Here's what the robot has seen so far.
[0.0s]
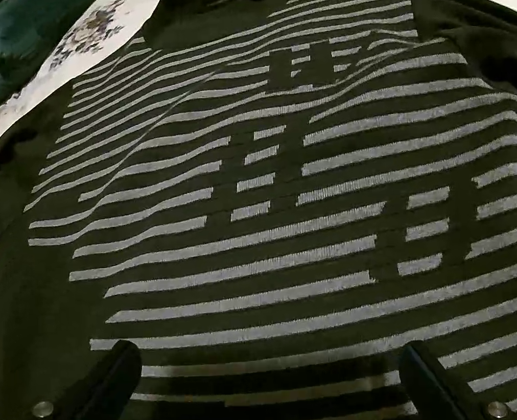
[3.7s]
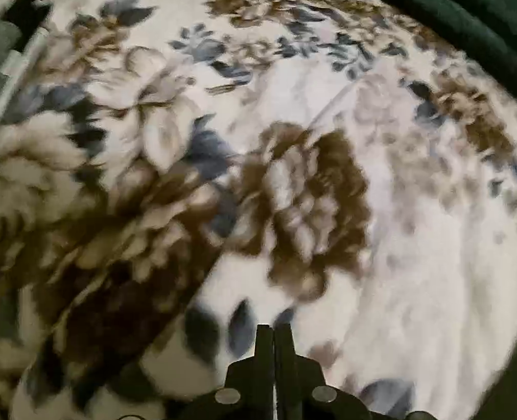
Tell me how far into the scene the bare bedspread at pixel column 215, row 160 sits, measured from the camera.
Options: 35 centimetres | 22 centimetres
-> 22 centimetres
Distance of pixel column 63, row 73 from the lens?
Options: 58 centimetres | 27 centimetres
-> 27 centimetres
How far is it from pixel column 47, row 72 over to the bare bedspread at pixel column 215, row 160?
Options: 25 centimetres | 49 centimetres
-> 25 centimetres
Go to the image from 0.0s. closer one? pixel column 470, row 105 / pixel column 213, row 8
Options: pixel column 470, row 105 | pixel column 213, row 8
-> pixel column 470, row 105
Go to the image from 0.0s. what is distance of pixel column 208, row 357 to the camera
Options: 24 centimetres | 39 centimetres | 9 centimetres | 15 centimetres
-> 15 centimetres
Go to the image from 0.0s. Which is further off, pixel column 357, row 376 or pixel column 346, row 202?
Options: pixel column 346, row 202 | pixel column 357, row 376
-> pixel column 346, row 202
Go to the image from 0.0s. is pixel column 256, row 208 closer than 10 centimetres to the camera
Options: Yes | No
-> No
